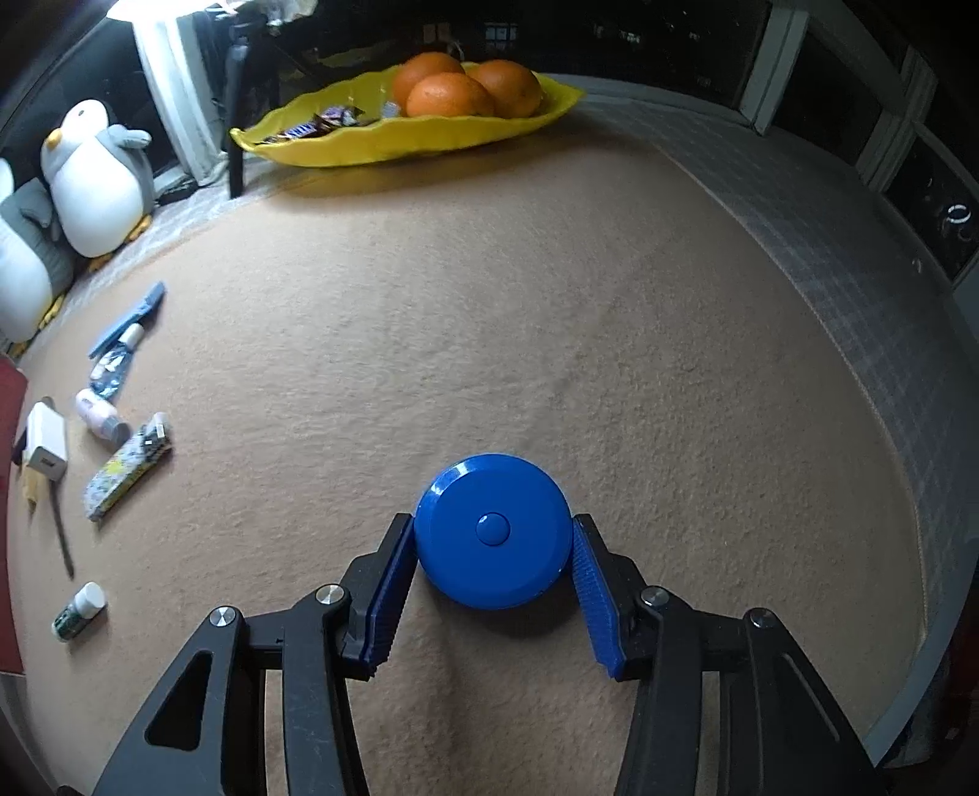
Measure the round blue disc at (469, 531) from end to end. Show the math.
Real size ≈ 4.8 cm
Opposite edges: (415, 531), (571, 531)
Size in pixels = 571 - 415 = 156 px
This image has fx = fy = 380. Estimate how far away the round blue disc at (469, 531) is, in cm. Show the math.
Distance from the camera = focal length · real size / size in pixels = 380 · 4.8 / 156 = 11.7 cm
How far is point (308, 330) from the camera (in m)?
0.173
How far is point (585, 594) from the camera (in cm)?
9.6
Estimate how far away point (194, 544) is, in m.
0.127
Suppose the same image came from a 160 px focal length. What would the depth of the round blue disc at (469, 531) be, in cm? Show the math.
Distance from the camera = focal length · real size / size in pixels = 160 · 4.8 / 156 = 4.9 cm
